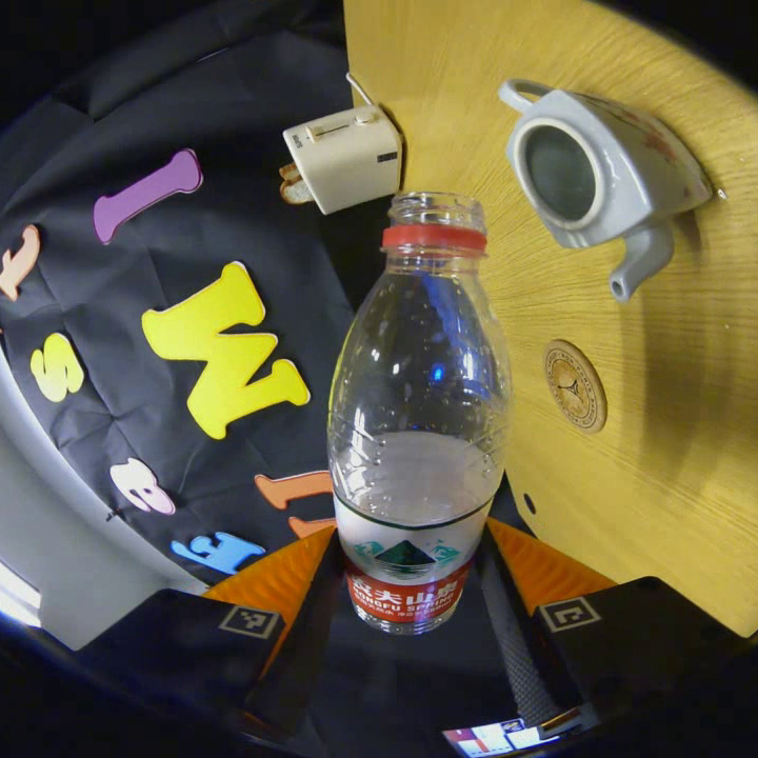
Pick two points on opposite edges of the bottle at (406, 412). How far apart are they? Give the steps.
Real size ≈ 5.4 cm
Opposite edges: (330, 406), (507, 420)
Size in pixels = √((507 − 330)² + (420 − 406)²) = 178 px
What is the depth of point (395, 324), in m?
0.090
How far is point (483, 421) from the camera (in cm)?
9.5
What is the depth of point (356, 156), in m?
0.322
